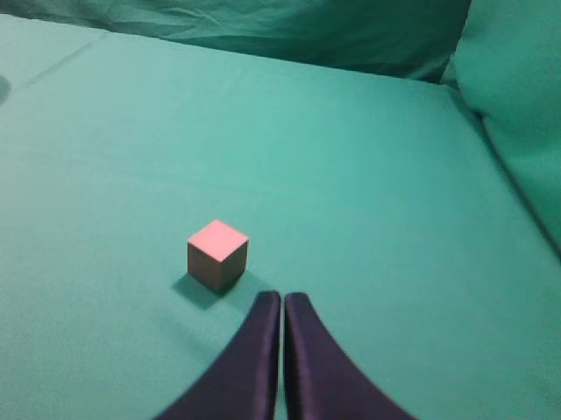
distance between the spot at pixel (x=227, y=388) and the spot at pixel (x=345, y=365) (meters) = 0.023
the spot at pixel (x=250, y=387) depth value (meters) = 0.072
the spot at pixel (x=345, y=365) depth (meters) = 0.080
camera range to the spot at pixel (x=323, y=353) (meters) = 0.084
